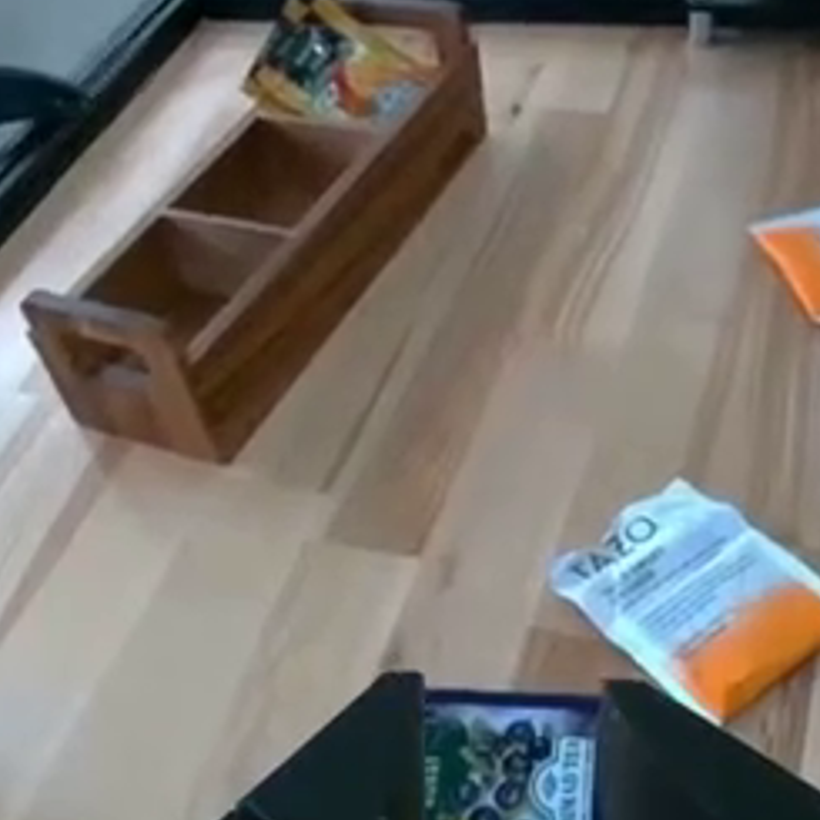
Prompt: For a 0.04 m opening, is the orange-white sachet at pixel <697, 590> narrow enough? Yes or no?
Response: No

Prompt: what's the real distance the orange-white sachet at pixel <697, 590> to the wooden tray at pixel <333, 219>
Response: Approximately 0.215 m

